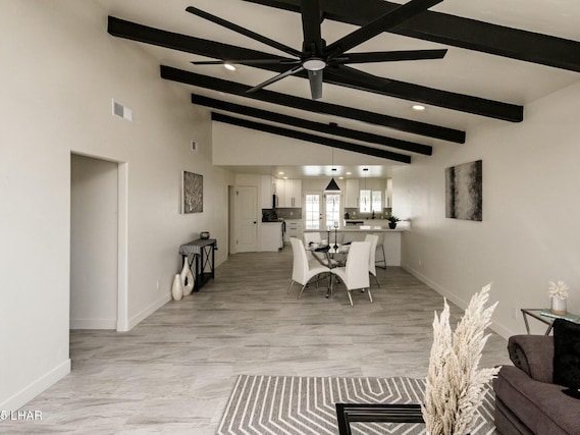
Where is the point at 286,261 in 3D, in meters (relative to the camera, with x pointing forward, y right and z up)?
(8.65, -0.07, -1.12)

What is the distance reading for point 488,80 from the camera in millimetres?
3004

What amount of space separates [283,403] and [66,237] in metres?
2.23

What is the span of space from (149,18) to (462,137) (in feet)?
13.4

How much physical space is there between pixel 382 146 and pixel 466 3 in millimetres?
4611

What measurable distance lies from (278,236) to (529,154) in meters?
7.76

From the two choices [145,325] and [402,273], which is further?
[402,273]

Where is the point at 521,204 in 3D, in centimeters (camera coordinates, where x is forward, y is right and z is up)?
(343, 237, 14)

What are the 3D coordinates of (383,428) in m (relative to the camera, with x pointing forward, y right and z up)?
(2.17, 0.60, -1.36)

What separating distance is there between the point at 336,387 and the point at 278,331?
1312 mm

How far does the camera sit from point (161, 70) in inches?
185

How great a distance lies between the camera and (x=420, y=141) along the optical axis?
5896mm

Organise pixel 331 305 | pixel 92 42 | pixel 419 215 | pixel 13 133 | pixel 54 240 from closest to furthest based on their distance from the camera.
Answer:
pixel 13 133
pixel 54 240
pixel 92 42
pixel 331 305
pixel 419 215

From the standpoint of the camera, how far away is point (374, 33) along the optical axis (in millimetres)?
1829

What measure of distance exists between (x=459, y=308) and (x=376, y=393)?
278cm

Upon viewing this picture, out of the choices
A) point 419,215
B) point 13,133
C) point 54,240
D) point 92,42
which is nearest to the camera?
point 13,133

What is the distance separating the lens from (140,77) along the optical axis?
4.17m

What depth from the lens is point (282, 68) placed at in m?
2.50

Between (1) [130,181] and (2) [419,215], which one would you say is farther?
(2) [419,215]

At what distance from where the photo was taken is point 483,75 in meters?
2.93

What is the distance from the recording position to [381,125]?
15.5 ft

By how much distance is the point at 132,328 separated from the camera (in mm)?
3969

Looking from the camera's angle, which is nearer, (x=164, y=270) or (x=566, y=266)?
(x=566, y=266)
